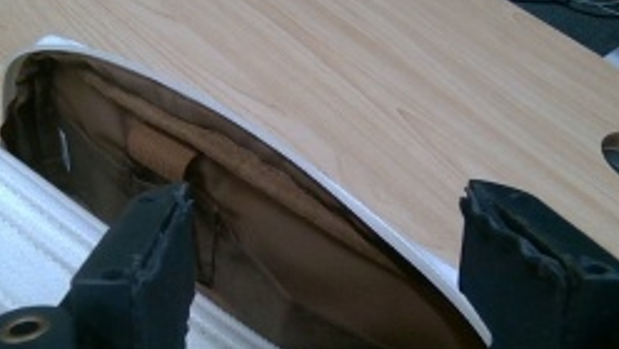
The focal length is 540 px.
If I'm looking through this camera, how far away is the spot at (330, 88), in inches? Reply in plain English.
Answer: From where the picture was taken, the spot at (330, 88) is about 13.8 inches away.
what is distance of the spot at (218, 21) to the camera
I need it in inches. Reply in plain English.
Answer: Measured from the camera, the spot at (218, 21) is 14.8 inches away.
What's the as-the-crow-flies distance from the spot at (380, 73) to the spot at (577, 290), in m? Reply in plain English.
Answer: The Euclidean distance from the spot at (380, 73) to the spot at (577, 290) measures 0.310 meters.
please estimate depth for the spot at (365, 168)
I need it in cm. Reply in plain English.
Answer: Seen from the camera, the spot at (365, 168) lies at a depth of 31.1 centimeters.
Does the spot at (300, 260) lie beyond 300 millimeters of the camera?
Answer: No.
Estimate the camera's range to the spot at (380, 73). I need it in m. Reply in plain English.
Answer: The spot at (380, 73) lies at roughly 0.368 meters from the camera.
